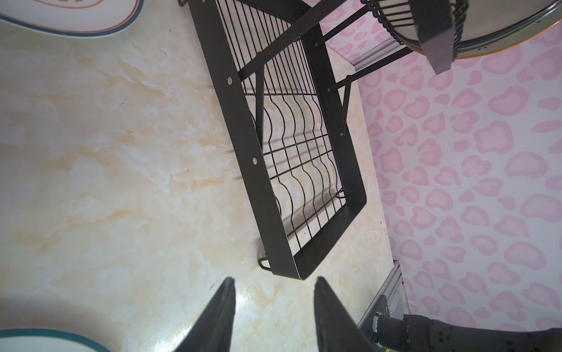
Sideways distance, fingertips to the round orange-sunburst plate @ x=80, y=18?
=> left: 0.188 m
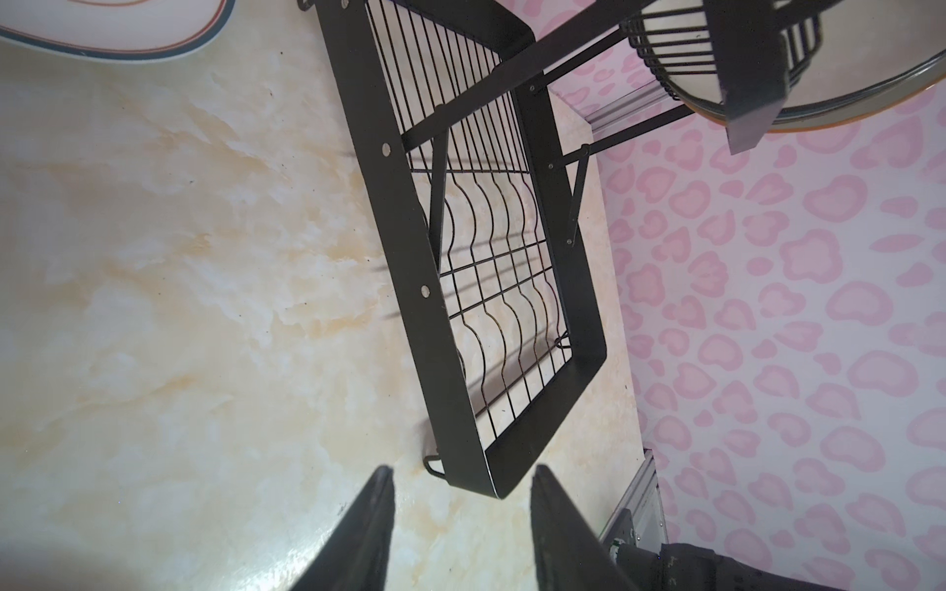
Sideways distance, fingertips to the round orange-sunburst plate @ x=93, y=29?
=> left: 0.188 m
